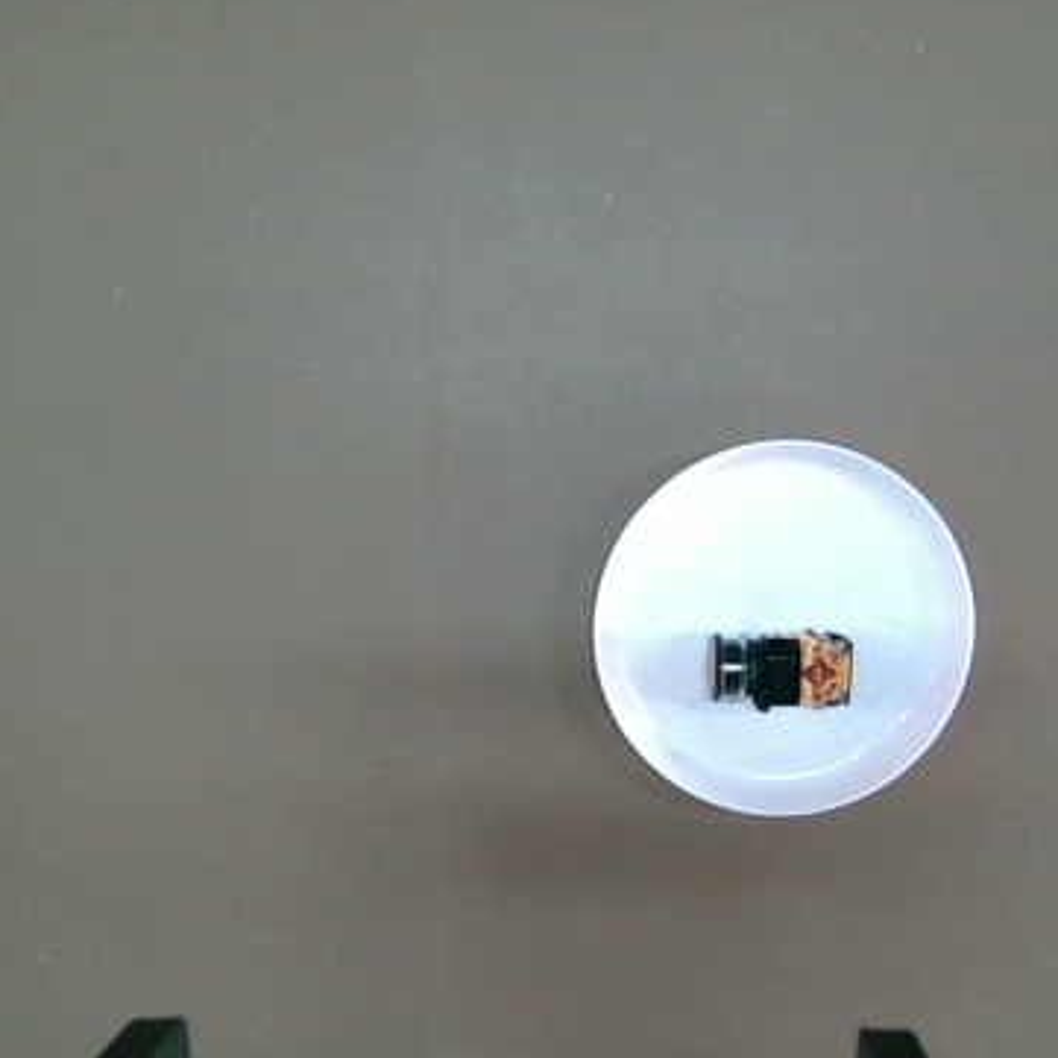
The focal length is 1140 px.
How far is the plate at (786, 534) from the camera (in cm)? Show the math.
Physical span ≈ 18.6 cm
Edge pixels: (649, 763), (918, 494)
Span in pixels = √((918 − 649)² + (763 − 494)²) = 380 px
Distance from the camera = focal length × physical span / span in pixels = 1140 × 18.6 / 380 = 55.8 cm
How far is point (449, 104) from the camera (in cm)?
53.2
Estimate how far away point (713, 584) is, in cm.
56.4
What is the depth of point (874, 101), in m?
0.530
